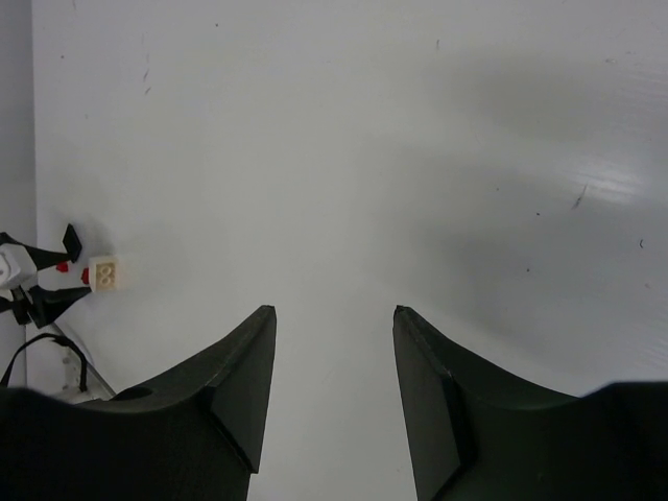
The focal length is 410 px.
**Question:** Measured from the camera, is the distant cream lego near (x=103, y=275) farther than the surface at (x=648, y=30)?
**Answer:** yes

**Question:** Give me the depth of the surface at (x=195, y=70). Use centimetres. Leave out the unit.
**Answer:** 42.0

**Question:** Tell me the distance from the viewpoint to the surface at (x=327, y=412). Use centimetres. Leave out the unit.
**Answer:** 37.2

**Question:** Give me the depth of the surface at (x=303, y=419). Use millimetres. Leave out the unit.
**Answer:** 393

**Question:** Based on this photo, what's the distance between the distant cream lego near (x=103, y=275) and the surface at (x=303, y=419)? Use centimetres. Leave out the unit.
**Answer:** 37.0

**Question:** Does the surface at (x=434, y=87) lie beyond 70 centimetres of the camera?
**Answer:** no

